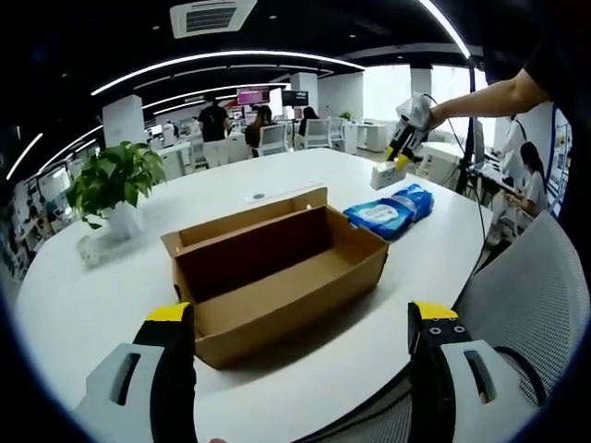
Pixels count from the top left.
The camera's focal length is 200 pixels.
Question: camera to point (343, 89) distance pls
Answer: 5388 mm.

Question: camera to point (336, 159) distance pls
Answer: 1044 mm.

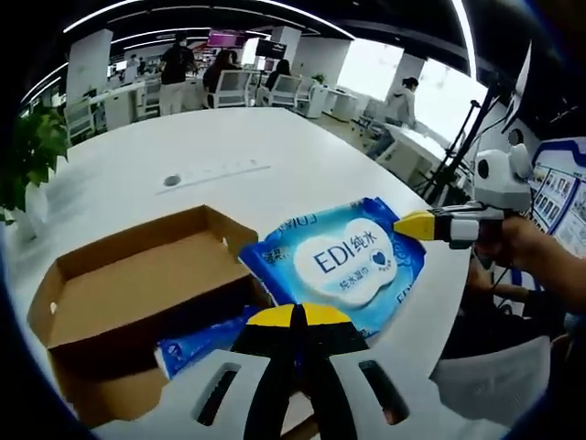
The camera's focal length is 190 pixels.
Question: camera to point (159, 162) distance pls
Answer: 392 mm.

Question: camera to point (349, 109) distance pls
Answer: 4152 mm.

